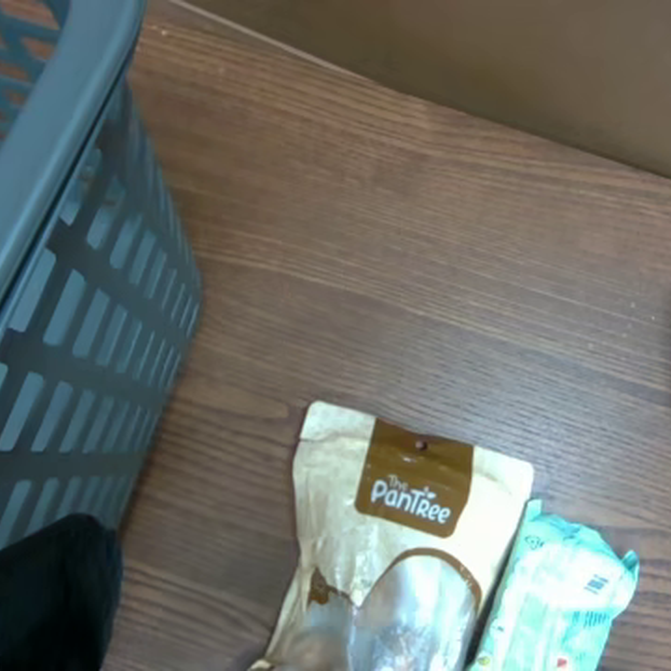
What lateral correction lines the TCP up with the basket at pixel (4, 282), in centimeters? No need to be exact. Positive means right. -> -9
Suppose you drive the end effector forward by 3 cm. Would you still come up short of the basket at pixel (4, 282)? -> yes
